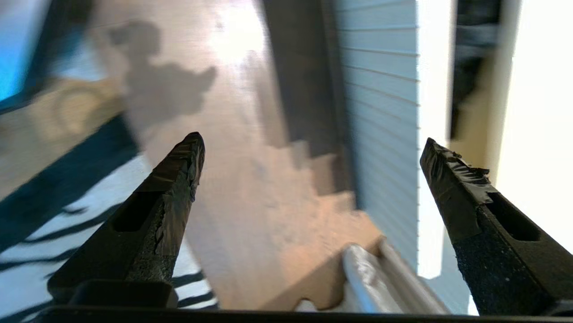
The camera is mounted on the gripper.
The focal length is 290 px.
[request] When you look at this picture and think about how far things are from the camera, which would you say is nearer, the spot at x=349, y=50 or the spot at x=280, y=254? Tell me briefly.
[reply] Closer: the spot at x=349, y=50
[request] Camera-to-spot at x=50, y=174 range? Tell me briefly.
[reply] Somewhere near 22.4 inches.
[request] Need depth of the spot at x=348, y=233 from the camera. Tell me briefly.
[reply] Looks like 33.3 inches.
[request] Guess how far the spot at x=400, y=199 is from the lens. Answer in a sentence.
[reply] The spot at x=400, y=199 sits about 13.2 inches away.
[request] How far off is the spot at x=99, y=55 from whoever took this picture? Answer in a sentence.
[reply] It's 20.6 inches away.
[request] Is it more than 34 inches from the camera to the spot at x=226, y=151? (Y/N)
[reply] N
